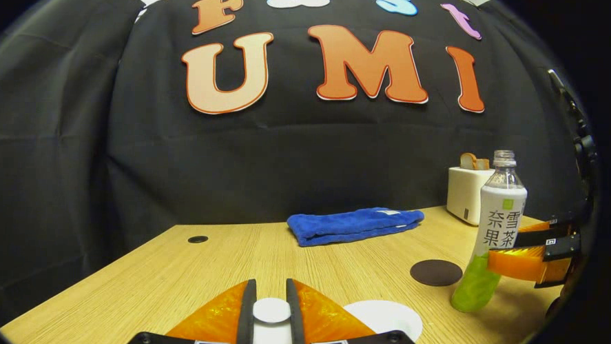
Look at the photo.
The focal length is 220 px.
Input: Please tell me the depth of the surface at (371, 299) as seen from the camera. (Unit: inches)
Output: Roughly 10.4 inches from the viewpoint.
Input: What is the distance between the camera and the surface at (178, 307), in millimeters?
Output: 223 millimeters or so.
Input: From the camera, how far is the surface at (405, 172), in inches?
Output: 26.1 inches, roughly.
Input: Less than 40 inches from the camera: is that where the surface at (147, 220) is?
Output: yes
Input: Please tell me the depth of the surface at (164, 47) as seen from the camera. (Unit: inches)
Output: The camera is 23.9 inches from the surface at (164, 47).
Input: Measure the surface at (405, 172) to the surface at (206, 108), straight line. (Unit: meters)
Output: They're about 0.676 meters apart.
